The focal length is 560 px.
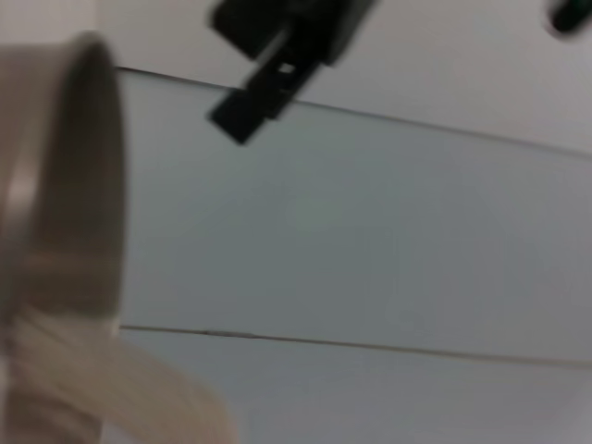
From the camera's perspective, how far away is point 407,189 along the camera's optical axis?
725 mm

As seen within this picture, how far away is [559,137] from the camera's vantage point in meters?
0.76

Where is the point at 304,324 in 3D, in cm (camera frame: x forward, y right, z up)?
(56.5, 0.3, -10.2)

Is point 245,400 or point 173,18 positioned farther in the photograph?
point 173,18

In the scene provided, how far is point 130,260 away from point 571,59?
1.955 ft

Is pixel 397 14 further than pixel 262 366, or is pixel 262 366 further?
pixel 397 14

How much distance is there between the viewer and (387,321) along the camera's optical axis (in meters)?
0.60

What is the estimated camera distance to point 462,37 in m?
0.72

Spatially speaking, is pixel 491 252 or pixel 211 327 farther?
pixel 491 252

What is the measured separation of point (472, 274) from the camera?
2.183 ft

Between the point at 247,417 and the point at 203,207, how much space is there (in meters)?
0.25

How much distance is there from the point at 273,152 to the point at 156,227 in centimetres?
19.3

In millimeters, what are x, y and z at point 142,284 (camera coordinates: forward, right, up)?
(547, -155, -59)

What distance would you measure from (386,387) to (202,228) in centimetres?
25.6

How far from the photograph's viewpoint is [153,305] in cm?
53.4

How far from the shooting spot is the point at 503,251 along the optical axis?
69.9cm

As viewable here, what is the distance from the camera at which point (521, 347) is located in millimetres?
636
